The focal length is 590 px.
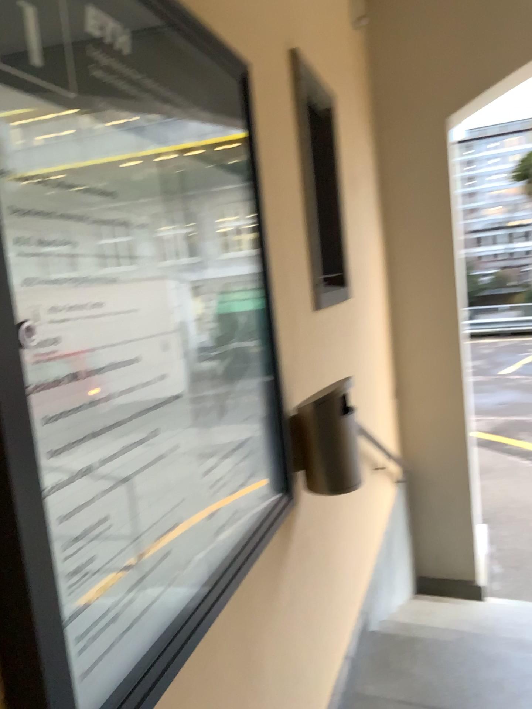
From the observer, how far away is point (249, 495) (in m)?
1.39

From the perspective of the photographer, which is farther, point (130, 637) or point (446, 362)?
point (446, 362)

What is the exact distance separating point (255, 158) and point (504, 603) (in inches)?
123

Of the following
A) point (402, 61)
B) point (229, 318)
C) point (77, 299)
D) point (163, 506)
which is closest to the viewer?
point (77, 299)

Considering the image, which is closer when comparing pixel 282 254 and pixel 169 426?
pixel 169 426

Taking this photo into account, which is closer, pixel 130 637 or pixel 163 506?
pixel 130 637

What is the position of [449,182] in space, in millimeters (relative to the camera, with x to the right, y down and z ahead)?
(1186, -1056, 3820)

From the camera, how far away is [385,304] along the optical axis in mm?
4062

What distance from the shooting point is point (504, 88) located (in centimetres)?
362

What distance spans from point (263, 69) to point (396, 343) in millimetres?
2650

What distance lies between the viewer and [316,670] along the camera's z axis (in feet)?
6.36

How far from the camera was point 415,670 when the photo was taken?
7.07 ft

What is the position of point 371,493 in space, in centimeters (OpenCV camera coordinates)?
(50, 69, 281)

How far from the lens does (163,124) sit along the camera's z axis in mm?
1104

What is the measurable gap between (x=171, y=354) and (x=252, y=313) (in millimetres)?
466

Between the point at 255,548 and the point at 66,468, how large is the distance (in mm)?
720

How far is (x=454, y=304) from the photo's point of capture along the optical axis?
154 inches

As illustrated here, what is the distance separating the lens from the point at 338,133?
2830 mm

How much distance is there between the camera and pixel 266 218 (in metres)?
1.81

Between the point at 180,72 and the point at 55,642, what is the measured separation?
1.10m

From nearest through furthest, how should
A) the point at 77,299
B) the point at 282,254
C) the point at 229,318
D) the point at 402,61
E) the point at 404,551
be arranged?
the point at 77,299
the point at 229,318
the point at 282,254
the point at 404,551
the point at 402,61

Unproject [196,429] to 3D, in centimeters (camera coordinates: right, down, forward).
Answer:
(-13, 16, 114)

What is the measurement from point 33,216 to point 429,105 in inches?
143
